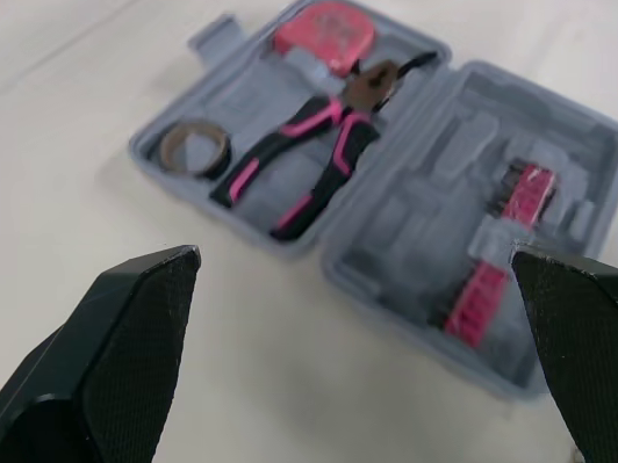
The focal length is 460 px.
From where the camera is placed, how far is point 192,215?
0.845 feet

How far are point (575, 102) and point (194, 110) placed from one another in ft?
0.819

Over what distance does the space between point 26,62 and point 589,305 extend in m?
0.365

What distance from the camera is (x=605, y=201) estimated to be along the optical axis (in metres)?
0.264

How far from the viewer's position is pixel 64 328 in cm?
6.4

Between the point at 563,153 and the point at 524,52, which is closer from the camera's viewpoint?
the point at 563,153

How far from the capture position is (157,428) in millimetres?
76

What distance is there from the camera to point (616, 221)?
27.5cm

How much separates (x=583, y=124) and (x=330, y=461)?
0.849 ft

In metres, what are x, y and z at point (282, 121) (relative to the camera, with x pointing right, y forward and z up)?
(-0.016, 0.285, 0.069)

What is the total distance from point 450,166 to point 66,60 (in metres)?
0.269

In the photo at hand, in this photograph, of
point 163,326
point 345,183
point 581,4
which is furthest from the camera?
point 581,4

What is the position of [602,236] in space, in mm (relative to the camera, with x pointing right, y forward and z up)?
(166, 254, -3)

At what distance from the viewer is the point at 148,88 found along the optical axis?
305 mm

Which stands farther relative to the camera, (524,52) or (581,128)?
(524,52)

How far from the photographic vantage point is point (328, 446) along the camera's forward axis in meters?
0.204

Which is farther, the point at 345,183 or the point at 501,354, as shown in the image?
the point at 345,183

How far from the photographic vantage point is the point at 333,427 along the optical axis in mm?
208

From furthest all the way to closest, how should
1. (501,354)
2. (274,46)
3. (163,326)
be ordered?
(274,46), (501,354), (163,326)

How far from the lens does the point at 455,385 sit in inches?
8.64

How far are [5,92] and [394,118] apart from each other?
0.836 ft

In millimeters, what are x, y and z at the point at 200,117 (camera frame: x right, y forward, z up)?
(-67, 283, 71)

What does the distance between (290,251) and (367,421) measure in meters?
0.089
